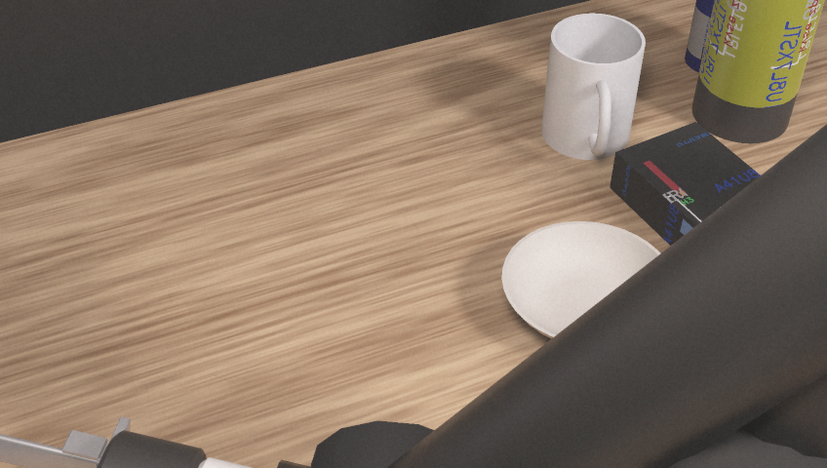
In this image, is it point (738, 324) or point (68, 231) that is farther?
point (68, 231)

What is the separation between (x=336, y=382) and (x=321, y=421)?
36 mm

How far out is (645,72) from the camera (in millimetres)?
1086

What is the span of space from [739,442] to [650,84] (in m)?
0.643

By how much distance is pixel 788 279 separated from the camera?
418 millimetres

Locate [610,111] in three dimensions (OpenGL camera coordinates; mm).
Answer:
(161, 100, -917)

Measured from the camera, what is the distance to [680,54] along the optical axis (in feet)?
3.641

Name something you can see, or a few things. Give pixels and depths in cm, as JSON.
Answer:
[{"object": "mug", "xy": [591, 85], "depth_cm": 93.5}]

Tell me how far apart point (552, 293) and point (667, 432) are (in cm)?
39.9

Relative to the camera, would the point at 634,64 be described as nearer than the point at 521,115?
Yes

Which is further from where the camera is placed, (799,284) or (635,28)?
(635,28)

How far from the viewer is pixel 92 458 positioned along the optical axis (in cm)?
61.9

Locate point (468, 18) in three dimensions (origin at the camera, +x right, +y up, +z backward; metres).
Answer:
(0.060, 0.236, -1.230)

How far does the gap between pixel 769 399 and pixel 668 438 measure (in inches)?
1.76

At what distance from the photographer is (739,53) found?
951mm

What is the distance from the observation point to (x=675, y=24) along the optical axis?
114.8cm

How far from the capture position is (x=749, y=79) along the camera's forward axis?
3.156 ft

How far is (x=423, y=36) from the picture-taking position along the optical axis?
122.1 centimetres
